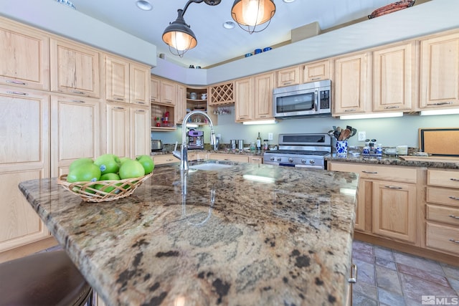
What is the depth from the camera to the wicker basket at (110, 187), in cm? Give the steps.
Edges: (57, 178), (151, 176)
Real size across the view ≈ 30.3 cm
Apparent size = √((151 - 57)² + (178 - 176)²) = 94 px
Focal length ≈ 200 px
Depth = focal length × real size / apparent size = 200 × 30.3 / 94 = 64.5 cm
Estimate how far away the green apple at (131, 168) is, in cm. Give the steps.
Edges: (118, 172), (145, 172)
Real size across the view ≈ 9.1 cm
Apparent size = 145 - 118 = 27 px
Depth = focal length × real size / apparent size = 200 × 9.1 / 27 = 67.4 cm
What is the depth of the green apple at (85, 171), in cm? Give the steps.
Edges: (67, 175), (100, 173)
Real size across the view ≈ 10.6 cm
Apparent size = √((100 - 67)² + (175 - 173)²) = 33 px
Depth = focal length × real size / apparent size = 200 × 10.6 / 33 = 64.2 cm
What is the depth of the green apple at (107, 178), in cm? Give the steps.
Edges: (95, 184), (120, 184)
Real size across the view ≈ 8.5 cm
Apparent size = 120 - 95 = 25 px
Depth = focal length × real size / apparent size = 200 × 8.5 / 25 = 68.0 cm
